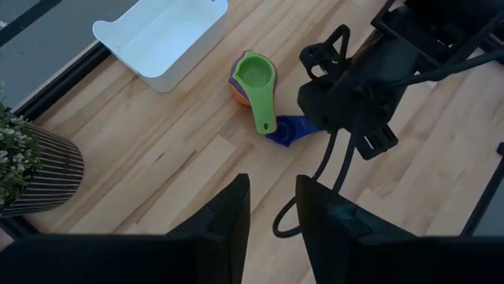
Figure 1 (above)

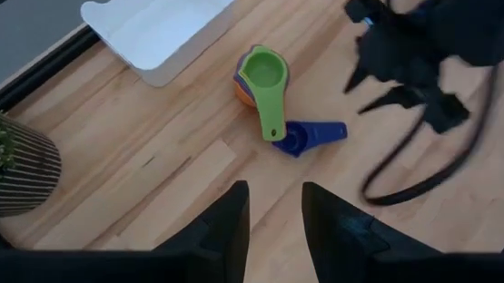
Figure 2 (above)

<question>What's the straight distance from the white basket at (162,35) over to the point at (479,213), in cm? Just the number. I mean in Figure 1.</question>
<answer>70.6</answer>
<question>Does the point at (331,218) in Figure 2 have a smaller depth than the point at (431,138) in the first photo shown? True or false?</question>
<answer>true</answer>
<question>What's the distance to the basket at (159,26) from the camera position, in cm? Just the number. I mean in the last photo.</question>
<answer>49.4</answer>
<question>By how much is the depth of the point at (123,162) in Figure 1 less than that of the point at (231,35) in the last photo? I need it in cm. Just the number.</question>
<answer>7.4</answer>
